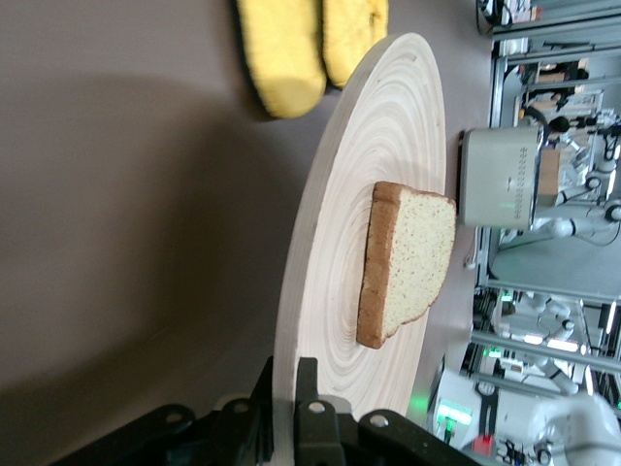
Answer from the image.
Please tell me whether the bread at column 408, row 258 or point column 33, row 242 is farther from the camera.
The bread at column 408, row 258.

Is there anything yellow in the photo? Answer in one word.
Yes

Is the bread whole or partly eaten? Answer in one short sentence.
The slice of bread looks whole.

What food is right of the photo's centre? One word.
Bread

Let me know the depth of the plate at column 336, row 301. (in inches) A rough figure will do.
8 inches.

